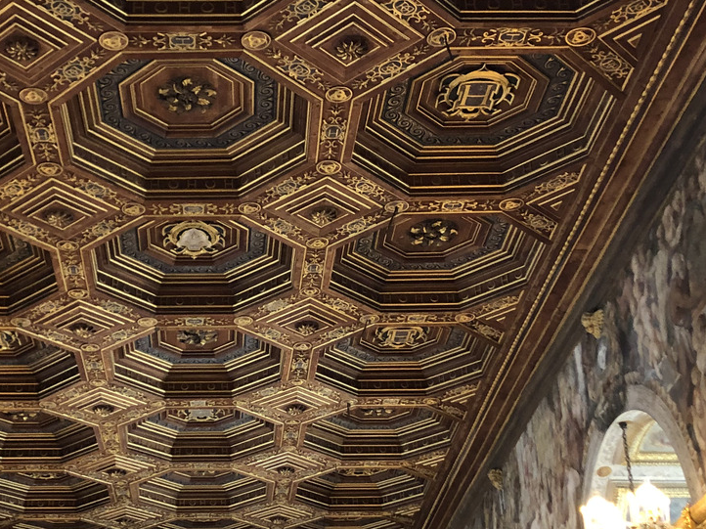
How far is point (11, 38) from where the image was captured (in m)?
9.61

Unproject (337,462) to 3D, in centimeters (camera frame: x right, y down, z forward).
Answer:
(-24, 312, 1916)

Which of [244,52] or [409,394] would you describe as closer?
[244,52]

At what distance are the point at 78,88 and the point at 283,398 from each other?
24.5 ft

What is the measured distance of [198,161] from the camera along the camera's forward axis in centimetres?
1177

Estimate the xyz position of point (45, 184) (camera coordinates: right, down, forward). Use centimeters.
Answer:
(-298, -78, 1160)

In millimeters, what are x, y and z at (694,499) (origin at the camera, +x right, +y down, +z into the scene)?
(2752, 1911, 10114)

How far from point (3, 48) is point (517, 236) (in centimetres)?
590

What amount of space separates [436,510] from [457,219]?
30.5 feet

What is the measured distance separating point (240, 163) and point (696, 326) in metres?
4.43

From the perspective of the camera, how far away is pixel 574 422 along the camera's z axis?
1387cm

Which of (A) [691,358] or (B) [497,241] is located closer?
(A) [691,358]

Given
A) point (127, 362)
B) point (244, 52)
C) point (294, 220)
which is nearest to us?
point (244, 52)

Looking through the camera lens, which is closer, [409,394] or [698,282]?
[698,282]

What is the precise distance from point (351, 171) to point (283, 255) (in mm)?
2051

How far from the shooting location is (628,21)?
972 cm

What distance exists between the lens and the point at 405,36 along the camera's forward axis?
32.6ft

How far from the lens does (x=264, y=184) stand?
38.7 ft

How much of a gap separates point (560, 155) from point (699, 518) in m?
3.70

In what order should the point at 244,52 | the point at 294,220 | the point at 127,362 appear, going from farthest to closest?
the point at 127,362
the point at 294,220
the point at 244,52

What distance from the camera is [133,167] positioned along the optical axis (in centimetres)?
1168

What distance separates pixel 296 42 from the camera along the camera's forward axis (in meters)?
9.91

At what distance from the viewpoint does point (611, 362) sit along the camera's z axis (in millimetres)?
12614
